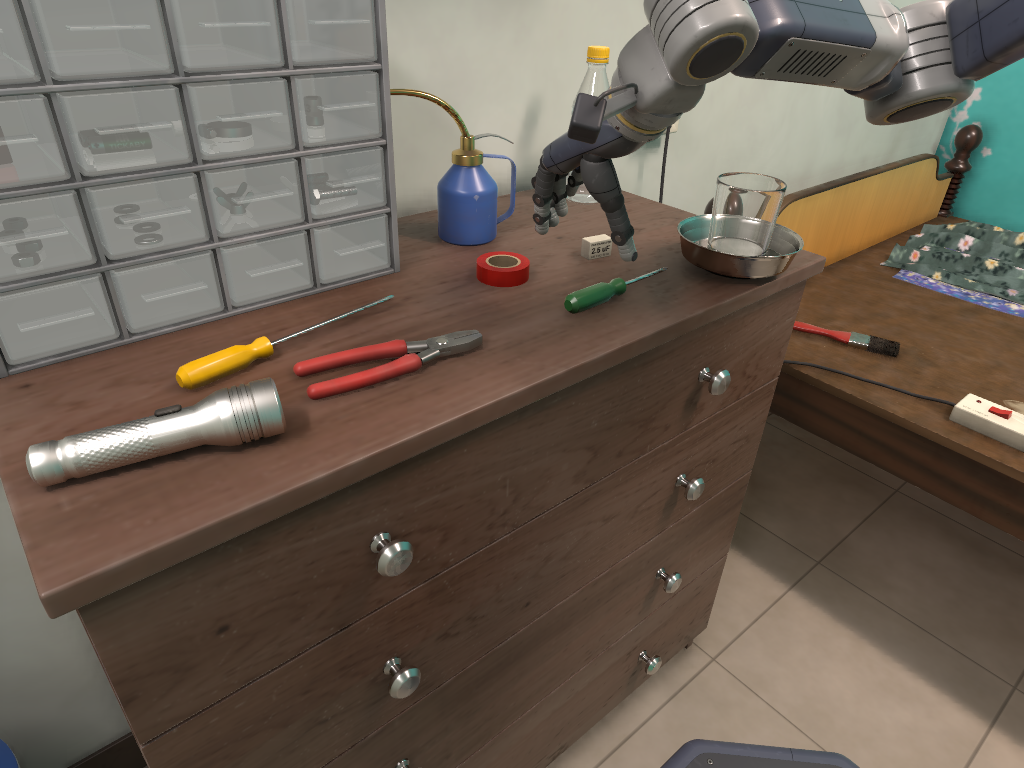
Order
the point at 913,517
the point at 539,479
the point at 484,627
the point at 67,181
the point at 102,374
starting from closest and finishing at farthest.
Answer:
the point at 67,181, the point at 102,374, the point at 539,479, the point at 484,627, the point at 913,517

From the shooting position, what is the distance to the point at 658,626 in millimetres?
1114

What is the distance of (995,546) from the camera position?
160.4cm

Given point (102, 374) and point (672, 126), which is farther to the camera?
point (672, 126)

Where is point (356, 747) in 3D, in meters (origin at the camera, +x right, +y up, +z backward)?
(-0.158, -0.369, -0.688)

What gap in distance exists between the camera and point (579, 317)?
71.6 cm

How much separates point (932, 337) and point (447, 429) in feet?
4.335

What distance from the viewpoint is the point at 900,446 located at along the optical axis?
1214mm

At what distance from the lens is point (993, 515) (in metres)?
1.130

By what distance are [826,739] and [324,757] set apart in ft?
3.083

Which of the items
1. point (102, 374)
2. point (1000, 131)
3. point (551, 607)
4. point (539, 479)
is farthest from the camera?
point (1000, 131)

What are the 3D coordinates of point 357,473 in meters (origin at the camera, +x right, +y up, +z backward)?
(-0.116, -0.067, -0.509)

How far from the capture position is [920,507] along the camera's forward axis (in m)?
1.712

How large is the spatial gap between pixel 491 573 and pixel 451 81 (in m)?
0.662

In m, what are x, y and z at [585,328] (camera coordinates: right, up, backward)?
(0.075, 0.057, -0.695)

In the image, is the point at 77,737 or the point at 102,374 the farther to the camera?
the point at 77,737

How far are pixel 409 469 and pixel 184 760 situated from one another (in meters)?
0.288

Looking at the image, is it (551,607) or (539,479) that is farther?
(551,607)

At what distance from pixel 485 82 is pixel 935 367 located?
3.391 ft

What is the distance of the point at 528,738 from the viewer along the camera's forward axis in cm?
96.4

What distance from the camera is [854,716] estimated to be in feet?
4.021

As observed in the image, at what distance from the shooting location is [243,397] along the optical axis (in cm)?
49.3

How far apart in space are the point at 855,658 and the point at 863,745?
0.185m
